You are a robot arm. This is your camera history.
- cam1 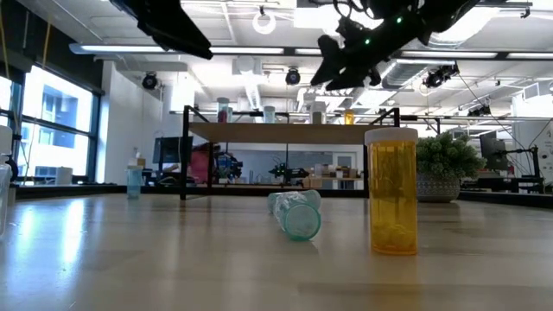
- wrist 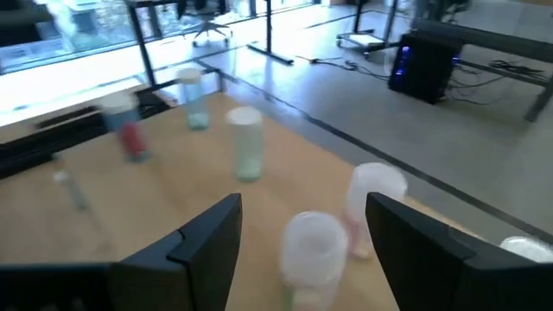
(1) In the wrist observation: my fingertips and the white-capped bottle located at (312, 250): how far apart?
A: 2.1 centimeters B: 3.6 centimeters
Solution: B
